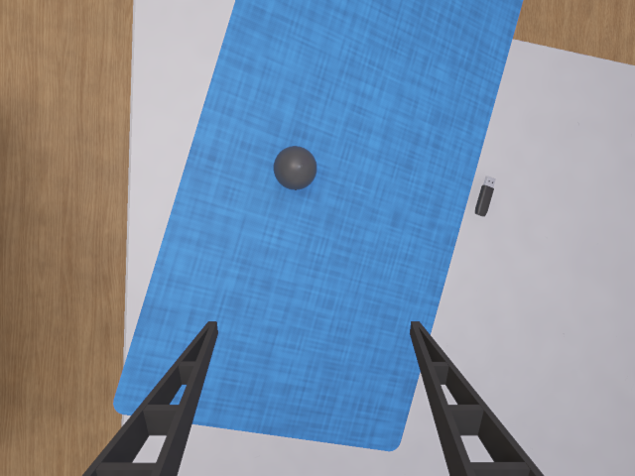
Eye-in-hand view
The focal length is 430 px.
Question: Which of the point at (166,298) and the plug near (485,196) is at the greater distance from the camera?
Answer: The plug near (485,196).

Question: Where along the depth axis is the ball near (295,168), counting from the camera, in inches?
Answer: Approximately 15.7 inches.

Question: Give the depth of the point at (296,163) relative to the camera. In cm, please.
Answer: Approximately 40.0 centimeters.

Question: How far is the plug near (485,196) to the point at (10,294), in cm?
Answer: Approximately 108.9 centimeters.

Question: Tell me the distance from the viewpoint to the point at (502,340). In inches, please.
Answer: Approximately 21.2 inches.

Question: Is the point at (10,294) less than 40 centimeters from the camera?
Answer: No.

